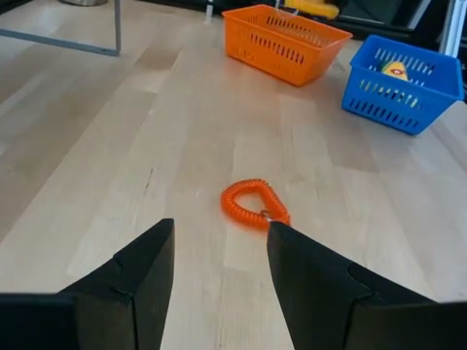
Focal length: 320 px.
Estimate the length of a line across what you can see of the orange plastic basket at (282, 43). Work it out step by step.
Physical span ~ 15.5 cm
Opposite edges: (225, 26), (331, 62)
Span in the image = sqrt((331 - 225)**2 + (62 - 26)**2) = 112 px
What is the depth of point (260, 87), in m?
0.406
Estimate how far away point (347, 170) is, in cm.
29.4
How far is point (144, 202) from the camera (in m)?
0.239
